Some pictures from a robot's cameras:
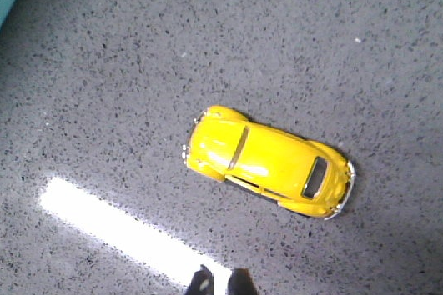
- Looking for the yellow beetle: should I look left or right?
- Right.
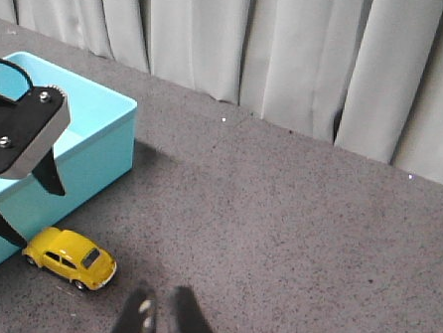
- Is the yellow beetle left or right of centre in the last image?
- Left.
